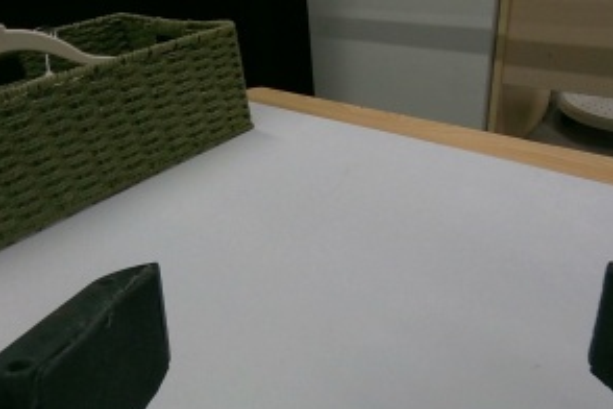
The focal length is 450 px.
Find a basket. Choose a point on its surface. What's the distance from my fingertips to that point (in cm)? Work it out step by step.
Where the fingertips would meet: at (372, 276), depth ≈ 11.2 cm
Basket: at (26, 151), depth ≈ 38.5 cm
Ahead = object depth - fingertip depth = 38.5 - 11.2 = 27.3 cm
Right of the fingertips ≈ -27.5 cm
Down from the fingertips ≈ -9.1 cm
Total distance = √(ahead² + right² + down²) = √(27.3² + (-27.5)² + (-9.1)²) = 39.8 cm
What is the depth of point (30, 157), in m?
0.389
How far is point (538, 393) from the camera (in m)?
0.237
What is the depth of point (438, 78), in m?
1.535
